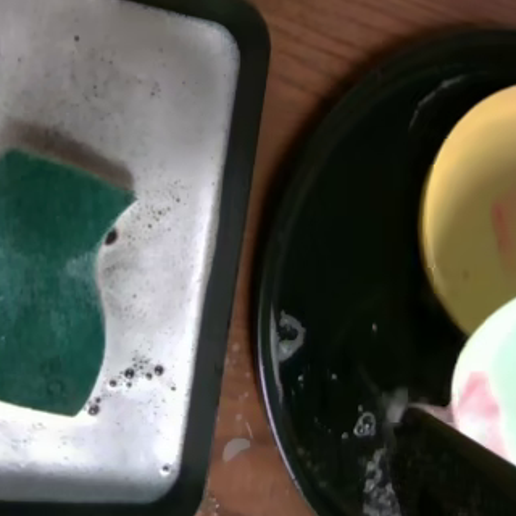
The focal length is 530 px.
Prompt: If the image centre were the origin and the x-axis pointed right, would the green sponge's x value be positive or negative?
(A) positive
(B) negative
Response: B

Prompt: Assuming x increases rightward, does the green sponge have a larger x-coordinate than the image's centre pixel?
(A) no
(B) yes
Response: A

